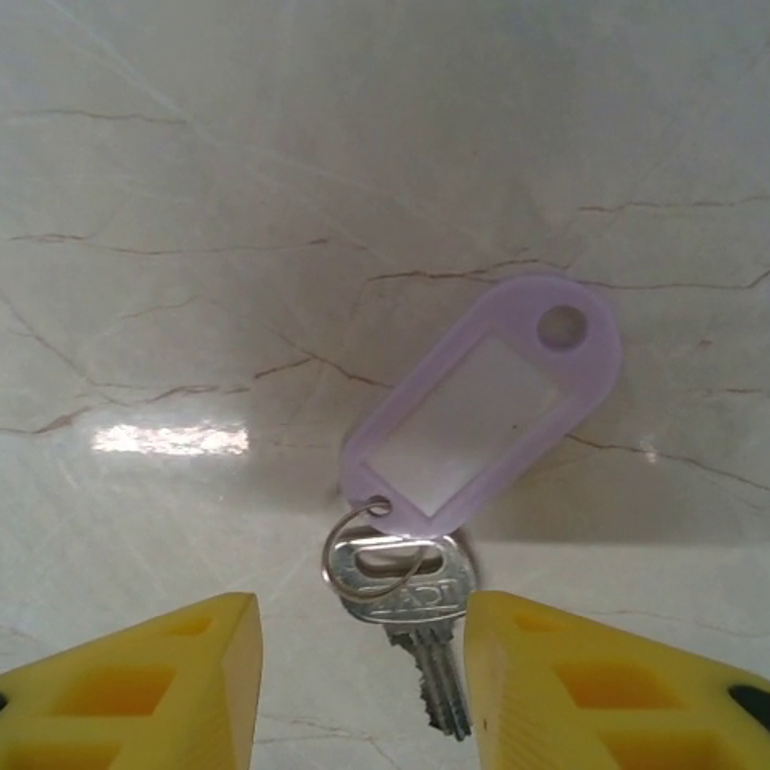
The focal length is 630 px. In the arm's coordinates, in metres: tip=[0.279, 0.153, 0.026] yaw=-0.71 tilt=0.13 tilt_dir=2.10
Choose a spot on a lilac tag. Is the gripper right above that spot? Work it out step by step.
Lilac tag: at (486, 409)
Spot straight below the gripper: (371, 552)
Offset right in the image ≈ 0.016 m
Offset up in the image ≈ 0.029 m
Image right, in the arm's axes = (cos(yaw), sin(yaw)) = (cos(-0.71), sin(-0.71)) = (0.758, -0.652)
Image up, in the arm's axes = (-sin(yaw), cos(yaw)) = (0.652, 0.758)
Move = offset right * image right + offset up * image up = 0.016 * (0.758, -0.652) + 0.029 * (0.652, 0.758) = (0.031, 0.012) m
Goal = tip + move = (0.279, 0.153) + (0.031, 0.012) = (0.310, 0.165) m
Distance to move = sqrt(0.031^2 + 0.012^2) = 0.033 m
Lined up (within 0.02 m)? 0.033 >= 0.02, so no
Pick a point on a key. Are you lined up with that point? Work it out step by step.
Key: at (425, 626)
Spot straight below the gripper: (371, 552)
Offset right in the image ≈ 0.009 m
Offset up in the image ≈ -0.016 m
Image right, in the arm's axes = (cos(yaw), sin(yaw)) = (cos(-0.71), sin(-0.71)) = (0.758, -0.652)
Image up, in the arm's axes = (-sin(yaw), cos(yaw)) = (0.652, 0.758)
Move = offset right * image right + offset up * image up = 0.009 * (0.758, -0.652) + (-0.016) * (0.652, 0.758) = (-0.004, -0.018) m
Goal = tip + move = (0.279, 0.153) + (-0.004, -0.018) = (0.275, 0.135) m
Distance to move = sqrt((-0.004)^2 + (-0.018)^2) = 0.018 m
Lined up (within 0.02 m)? 0.018 < 0.02, so yes
